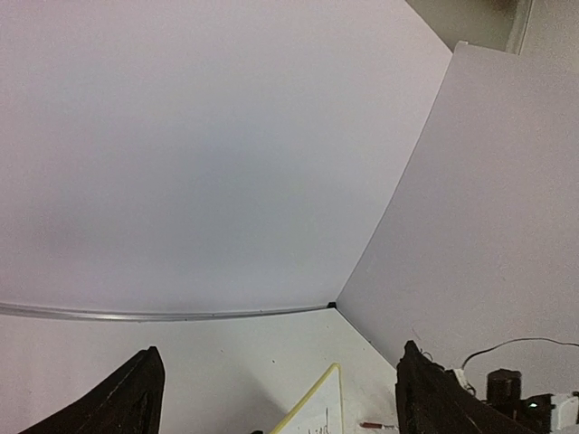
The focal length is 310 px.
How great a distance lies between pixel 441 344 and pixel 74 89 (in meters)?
1.015

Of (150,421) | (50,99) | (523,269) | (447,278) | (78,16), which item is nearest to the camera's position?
(150,421)

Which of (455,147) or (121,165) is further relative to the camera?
(455,147)

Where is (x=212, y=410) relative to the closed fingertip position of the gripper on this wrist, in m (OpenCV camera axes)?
(-0.126, 0.306, 0.372)

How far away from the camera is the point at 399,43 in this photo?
67.1cm

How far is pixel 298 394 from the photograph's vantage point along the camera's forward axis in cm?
58.1

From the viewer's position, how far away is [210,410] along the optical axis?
46.4 cm

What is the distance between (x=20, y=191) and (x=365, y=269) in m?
0.962

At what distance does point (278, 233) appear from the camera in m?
0.754

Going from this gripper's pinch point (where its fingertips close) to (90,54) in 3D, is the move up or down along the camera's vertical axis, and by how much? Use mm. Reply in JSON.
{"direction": "up", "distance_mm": 295}

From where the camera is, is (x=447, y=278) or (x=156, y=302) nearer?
(x=156, y=302)

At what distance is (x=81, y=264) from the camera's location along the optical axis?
0.516 m

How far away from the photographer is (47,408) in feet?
1.023

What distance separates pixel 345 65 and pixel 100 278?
0.695m

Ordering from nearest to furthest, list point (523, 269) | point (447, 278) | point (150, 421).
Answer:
point (150, 421)
point (523, 269)
point (447, 278)

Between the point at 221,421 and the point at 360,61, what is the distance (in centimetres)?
79.8

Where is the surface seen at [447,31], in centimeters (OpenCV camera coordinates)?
(57.6, -62.7, 83.9)

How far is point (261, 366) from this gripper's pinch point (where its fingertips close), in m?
0.607

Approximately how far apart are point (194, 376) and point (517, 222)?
82.4cm

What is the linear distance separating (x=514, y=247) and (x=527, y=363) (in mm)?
300

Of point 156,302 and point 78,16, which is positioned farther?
point 156,302

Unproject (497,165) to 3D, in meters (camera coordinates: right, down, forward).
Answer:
(0.574, -0.121, 0.678)

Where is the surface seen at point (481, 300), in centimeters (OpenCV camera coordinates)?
(52.4, 23.4, 66.7)

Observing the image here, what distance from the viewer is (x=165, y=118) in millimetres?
490

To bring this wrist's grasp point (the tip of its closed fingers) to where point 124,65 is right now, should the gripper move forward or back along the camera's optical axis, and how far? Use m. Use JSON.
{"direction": "forward", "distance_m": 0.317}

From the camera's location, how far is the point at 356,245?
0.956 meters

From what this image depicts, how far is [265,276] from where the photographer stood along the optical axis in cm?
80.1
